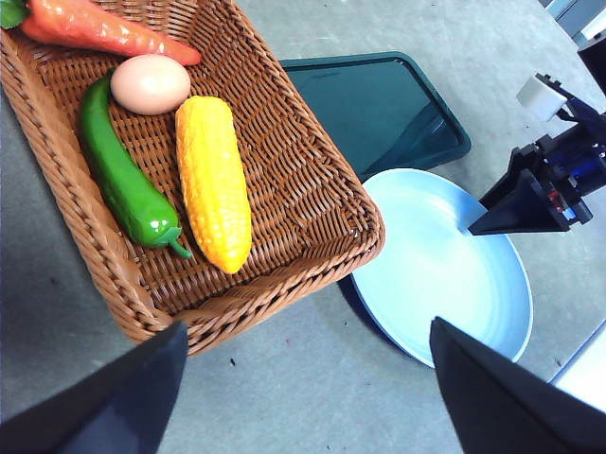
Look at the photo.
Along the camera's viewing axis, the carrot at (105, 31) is 314 mm out.
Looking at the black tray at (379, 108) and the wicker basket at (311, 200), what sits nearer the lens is the wicker basket.
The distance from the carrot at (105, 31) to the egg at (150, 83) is 48 mm.
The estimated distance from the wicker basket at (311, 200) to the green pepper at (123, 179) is 140 mm.
